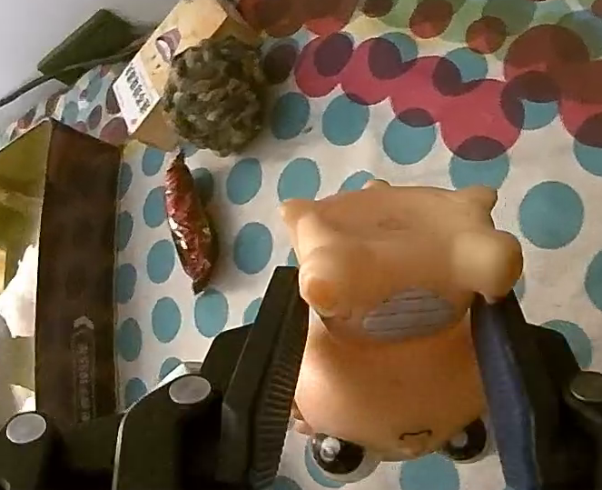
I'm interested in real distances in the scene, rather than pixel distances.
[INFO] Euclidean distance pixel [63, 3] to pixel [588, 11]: 13.3 inches
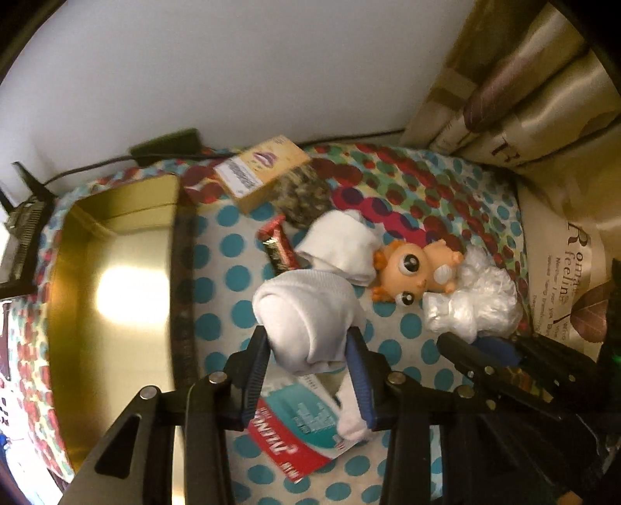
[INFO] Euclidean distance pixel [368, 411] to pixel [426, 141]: 13.1 inches
